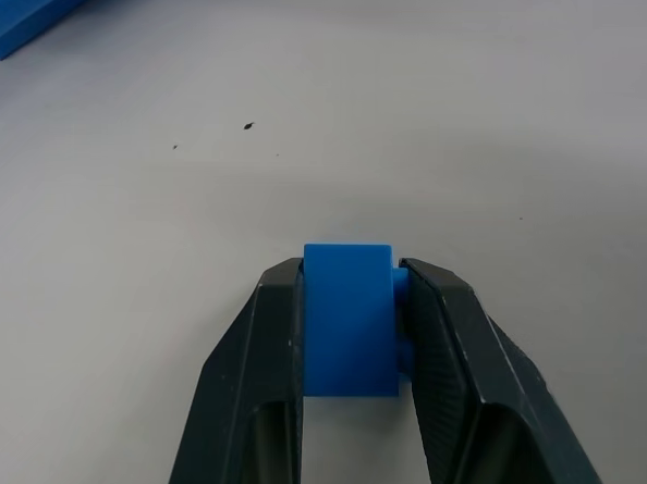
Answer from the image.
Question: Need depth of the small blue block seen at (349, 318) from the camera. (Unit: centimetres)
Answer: 8.5

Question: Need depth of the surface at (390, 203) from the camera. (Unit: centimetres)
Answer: 11.1

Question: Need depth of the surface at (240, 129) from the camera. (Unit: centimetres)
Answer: 12.4

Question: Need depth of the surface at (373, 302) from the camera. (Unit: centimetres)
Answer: 8.6

